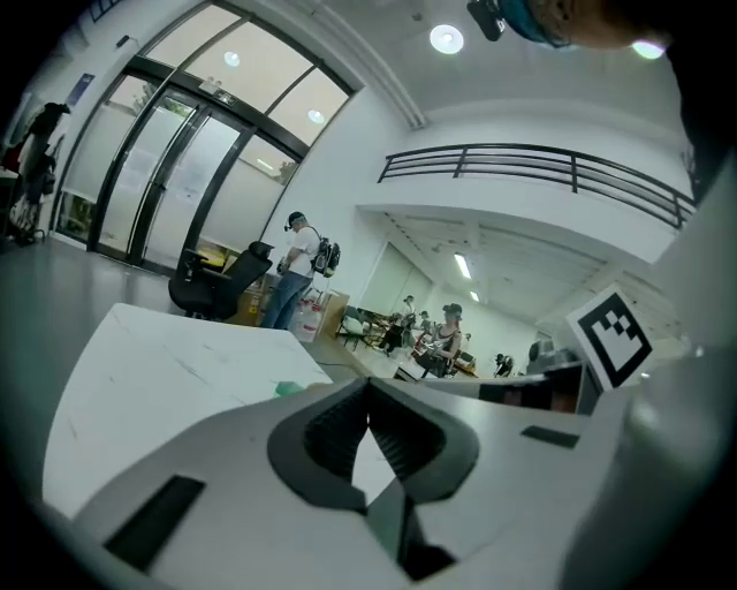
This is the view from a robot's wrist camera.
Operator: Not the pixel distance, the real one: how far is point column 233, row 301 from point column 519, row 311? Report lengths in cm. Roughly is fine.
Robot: 676cm.
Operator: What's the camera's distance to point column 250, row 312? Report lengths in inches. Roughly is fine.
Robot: 71in.
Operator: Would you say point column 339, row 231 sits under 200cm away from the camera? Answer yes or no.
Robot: No.
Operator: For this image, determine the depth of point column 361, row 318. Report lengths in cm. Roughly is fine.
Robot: 416cm.
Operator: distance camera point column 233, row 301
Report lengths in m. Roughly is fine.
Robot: 1.29m.
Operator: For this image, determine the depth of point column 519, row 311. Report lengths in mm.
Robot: 4421mm.
